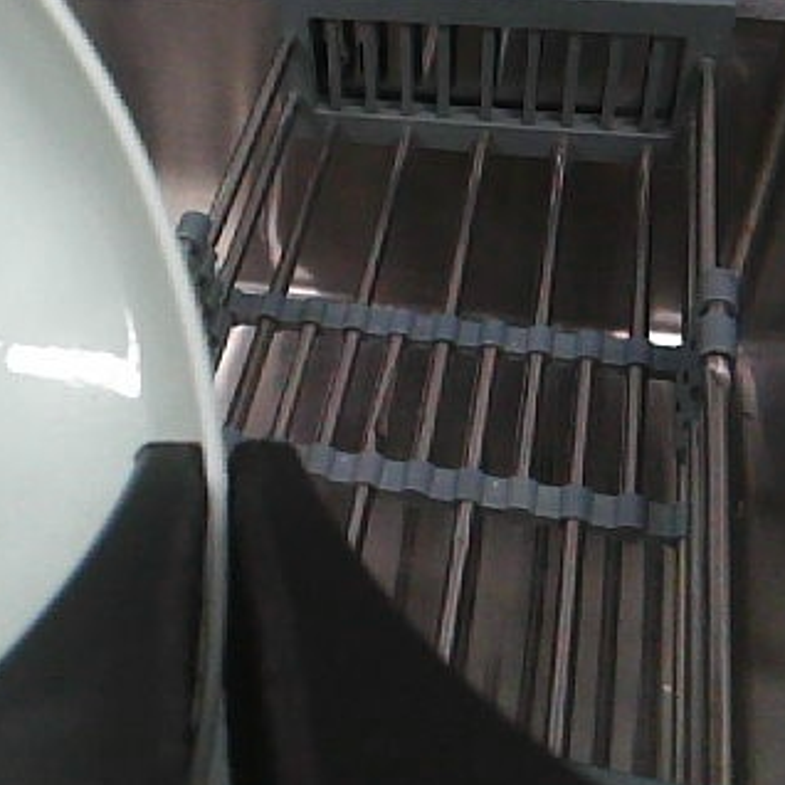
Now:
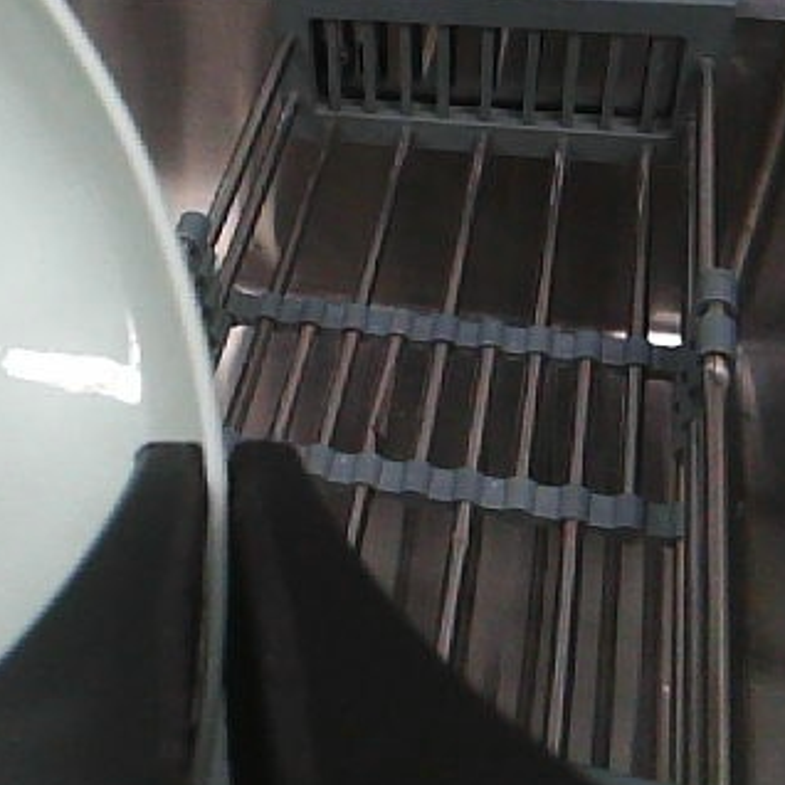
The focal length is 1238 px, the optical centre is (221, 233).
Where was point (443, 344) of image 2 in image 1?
[444, 344]
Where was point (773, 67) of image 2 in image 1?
[774, 67]
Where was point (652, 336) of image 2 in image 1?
[653, 336]
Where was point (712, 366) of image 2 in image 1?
[713, 366]
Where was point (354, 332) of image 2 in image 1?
[355, 331]
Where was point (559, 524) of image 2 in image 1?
[560, 523]
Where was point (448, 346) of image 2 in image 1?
[449, 346]
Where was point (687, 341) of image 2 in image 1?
[688, 341]
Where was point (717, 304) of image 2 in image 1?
[718, 304]
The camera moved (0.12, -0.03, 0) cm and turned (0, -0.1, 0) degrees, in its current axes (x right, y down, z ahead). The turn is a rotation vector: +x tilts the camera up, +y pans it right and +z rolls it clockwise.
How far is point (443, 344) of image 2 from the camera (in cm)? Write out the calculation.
Match in image 1: (444, 344)
Lens distortion: small
With the camera's turn undone = (444, 344) rotated by (0, 0.1, 0) degrees = (446, 344)
Disparity in x = 446 − 443 = 3 px, too small to triangulate
Depth by eye ≈ 46.3 cm
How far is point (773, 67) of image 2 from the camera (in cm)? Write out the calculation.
Match in image 1: (774, 67)
Lens distortion: small
With the camera's turn undone = (774, 67) rotated by (0, 0.1, 0) degrees = (777, 67)
Disparity in x = 777 − 773 = 4 px, too small to triangulate
Depth by eye ≈ 50.5 cm
